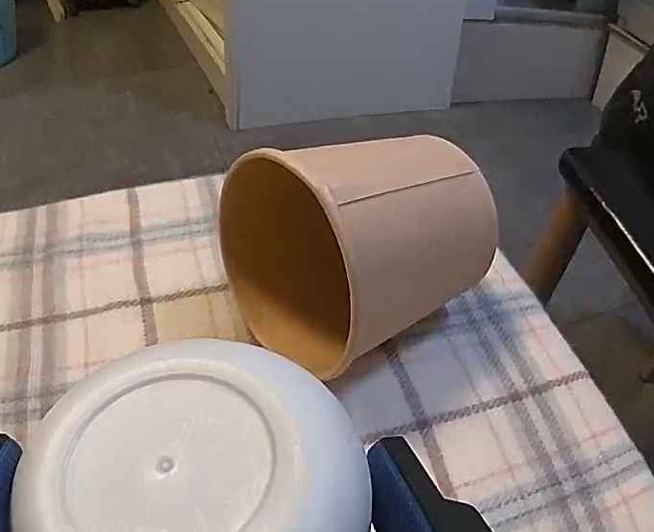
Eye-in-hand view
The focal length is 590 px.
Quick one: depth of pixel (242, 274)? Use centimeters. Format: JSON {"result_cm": 25.4}
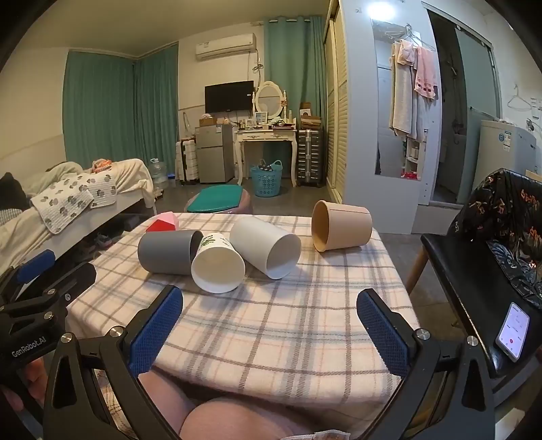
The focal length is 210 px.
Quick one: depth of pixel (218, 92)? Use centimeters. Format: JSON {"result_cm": 247.5}
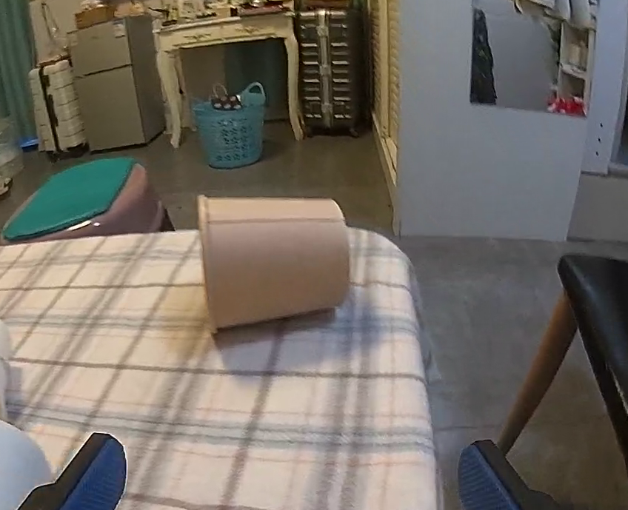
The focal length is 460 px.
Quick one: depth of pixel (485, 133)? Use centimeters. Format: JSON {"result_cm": 127.0}
